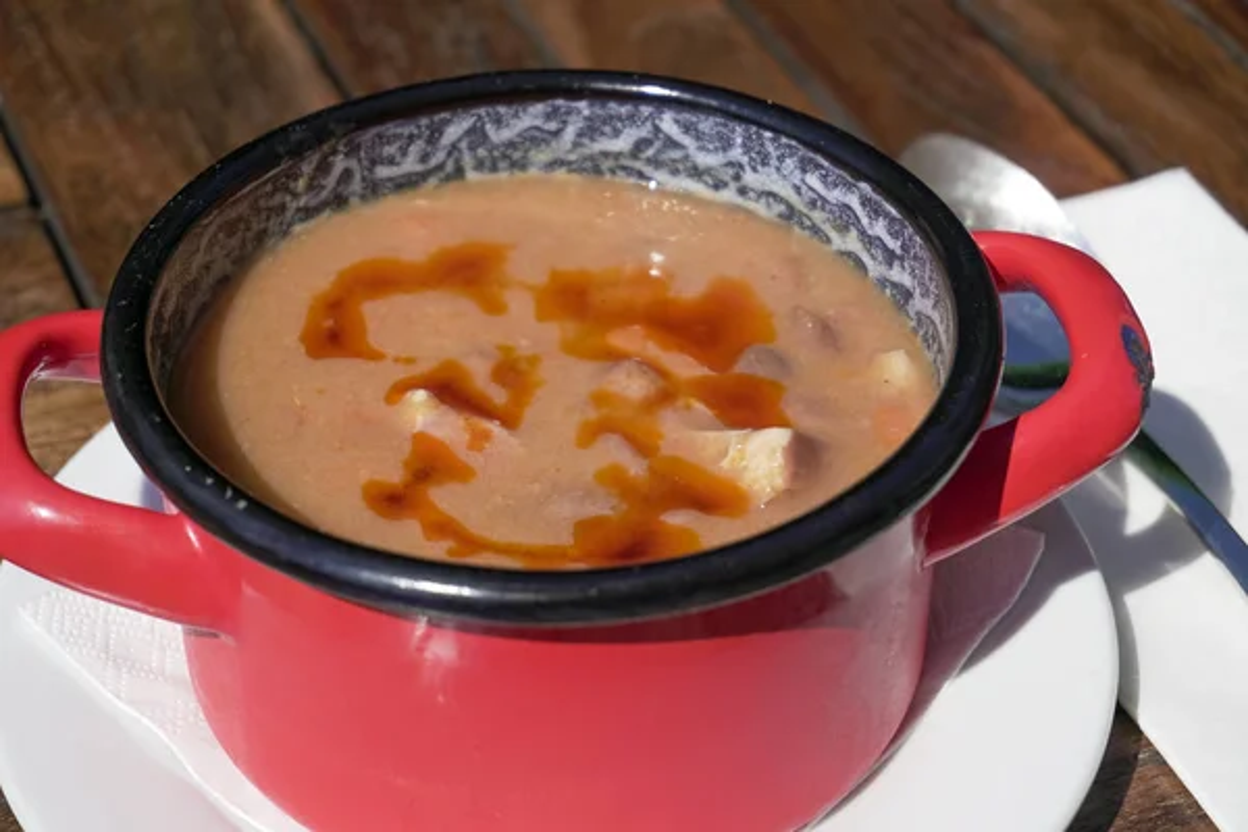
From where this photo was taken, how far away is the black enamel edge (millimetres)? 306
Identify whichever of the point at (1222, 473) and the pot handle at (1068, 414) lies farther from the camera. point at (1222, 473)
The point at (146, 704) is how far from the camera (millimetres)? 372
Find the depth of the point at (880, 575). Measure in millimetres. 336
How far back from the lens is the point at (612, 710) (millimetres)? 325
